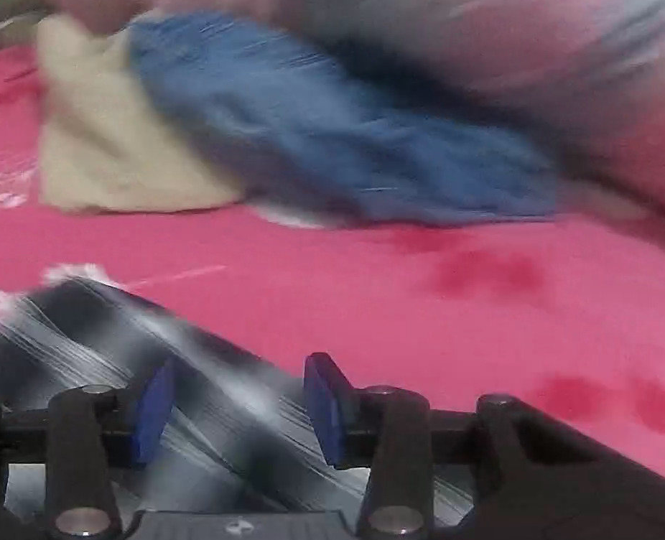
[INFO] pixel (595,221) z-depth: 47.1 cm
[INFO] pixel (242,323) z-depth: 31.0 cm
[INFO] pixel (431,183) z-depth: 42.1 cm
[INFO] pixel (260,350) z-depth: 29.6 cm
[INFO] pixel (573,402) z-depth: 30.5 cm
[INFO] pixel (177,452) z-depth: 21.4 cm
